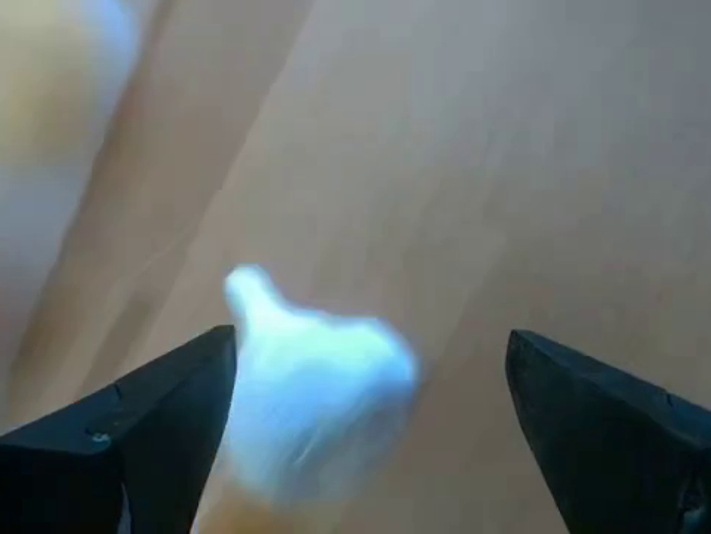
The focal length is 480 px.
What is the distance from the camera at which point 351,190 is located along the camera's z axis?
163 mm

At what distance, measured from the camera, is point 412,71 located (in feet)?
0.522

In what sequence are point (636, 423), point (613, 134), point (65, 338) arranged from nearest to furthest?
1. point (636, 423)
2. point (613, 134)
3. point (65, 338)

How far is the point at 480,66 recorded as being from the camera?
0.157 metres

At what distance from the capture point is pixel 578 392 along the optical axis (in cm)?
8.1

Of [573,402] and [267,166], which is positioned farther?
[267,166]

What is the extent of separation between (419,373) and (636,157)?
0.312 feet

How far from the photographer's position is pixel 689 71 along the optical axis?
15.0 centimetres

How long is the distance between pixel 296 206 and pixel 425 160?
4.6cm

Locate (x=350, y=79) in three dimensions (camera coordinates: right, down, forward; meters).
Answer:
(-0.002, -0.063, 0.161)

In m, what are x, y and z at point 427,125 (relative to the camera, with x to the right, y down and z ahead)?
(0.023, -0.046, 0.159)

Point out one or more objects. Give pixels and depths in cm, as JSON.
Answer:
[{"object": "whitish garlic bulb", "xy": [317, 381], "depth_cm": 16.7}]

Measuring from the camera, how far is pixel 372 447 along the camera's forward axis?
0.166 m

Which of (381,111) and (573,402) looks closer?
(573,402)

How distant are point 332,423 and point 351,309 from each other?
0.134ft

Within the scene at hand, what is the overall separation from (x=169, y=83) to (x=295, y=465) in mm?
144

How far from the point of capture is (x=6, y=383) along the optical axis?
18.2cm

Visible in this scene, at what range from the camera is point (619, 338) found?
15.6 centimetres
